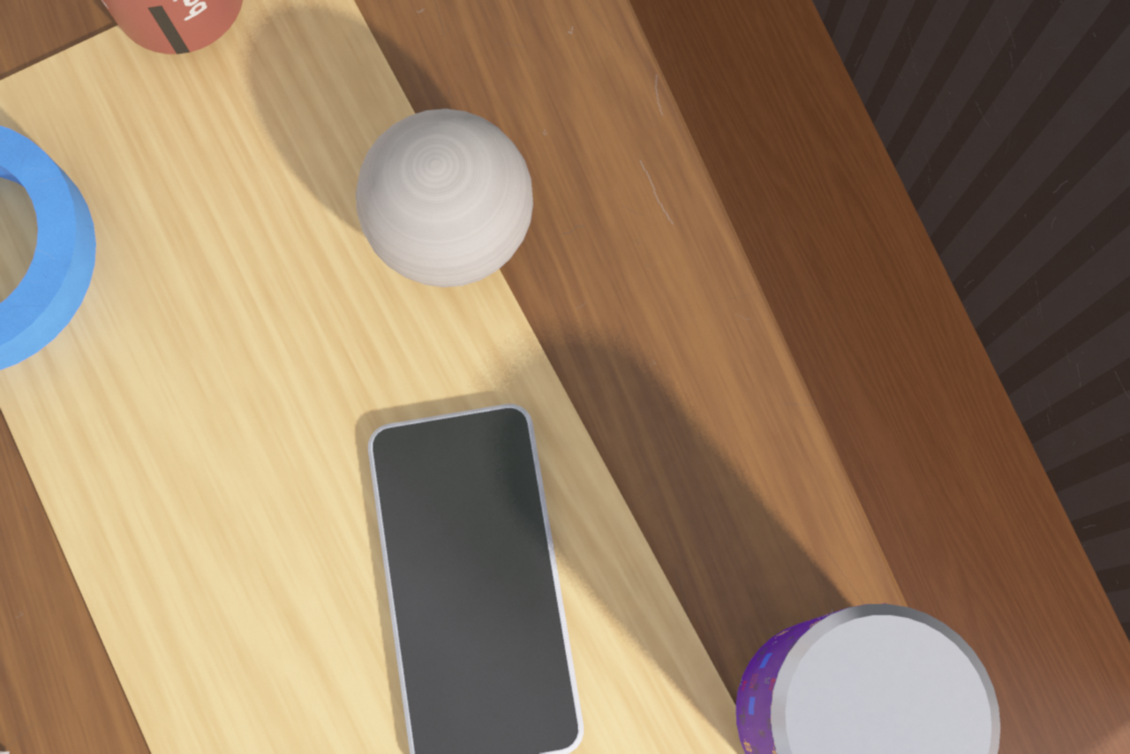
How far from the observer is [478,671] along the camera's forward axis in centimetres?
53.4

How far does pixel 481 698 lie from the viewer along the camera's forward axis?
531mm

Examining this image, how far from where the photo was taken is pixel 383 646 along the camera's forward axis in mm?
544

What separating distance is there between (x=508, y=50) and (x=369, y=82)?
0.065 m

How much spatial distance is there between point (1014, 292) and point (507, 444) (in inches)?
30.20

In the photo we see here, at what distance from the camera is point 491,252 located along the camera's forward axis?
20.91 inches

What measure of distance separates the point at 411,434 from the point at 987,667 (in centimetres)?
84.9

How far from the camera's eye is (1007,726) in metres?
1.220

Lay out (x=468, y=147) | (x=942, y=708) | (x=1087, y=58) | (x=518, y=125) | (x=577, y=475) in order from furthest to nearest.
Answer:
1. (x=1087, y=58)
2. (x=518, y=125)
3. (x=577, y=475)
4. (x=468, y=147)
5. (x=942, y=708)

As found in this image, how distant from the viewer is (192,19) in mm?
578

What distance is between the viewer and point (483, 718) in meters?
0.529

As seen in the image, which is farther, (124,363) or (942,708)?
(124,363)

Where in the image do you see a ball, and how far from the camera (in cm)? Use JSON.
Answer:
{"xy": [444, 198], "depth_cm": 51.4}

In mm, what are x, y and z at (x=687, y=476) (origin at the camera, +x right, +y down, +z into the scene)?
(51, 42, 562)

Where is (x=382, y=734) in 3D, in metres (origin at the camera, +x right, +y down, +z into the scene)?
(-0.073, 0.143, 0.536)

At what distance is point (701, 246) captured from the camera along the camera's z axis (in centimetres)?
58.5

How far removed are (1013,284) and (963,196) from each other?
0.095m

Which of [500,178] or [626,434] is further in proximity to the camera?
[626,434]
